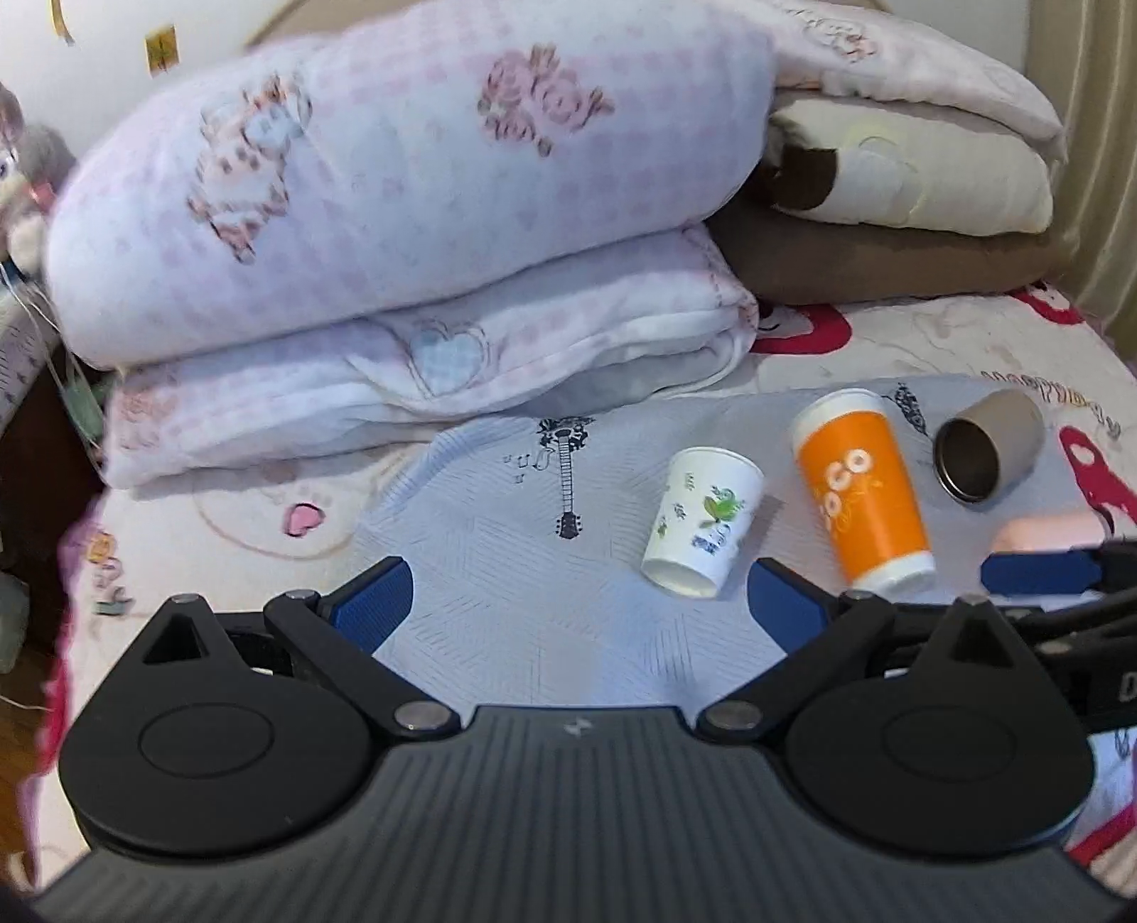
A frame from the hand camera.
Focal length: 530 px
wondering how long the white cup at (x=712, y=495) is
[inches] Answer in JSON. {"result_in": 3.9}
Using depth, how far is the tall orange cup at (x=846, y=450) from the white cup at (x=712, y=495) (inches)? Answer in JSON. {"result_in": 3.8}
teleop here, will the white cup at (x=712, y=495) fit between the pads at 1.4 in open? Answer in JSON. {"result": false}
What's the camera's distance to the white cup at (x=712, y=495) (inches)? Answer in JSON. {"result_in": 12.2}
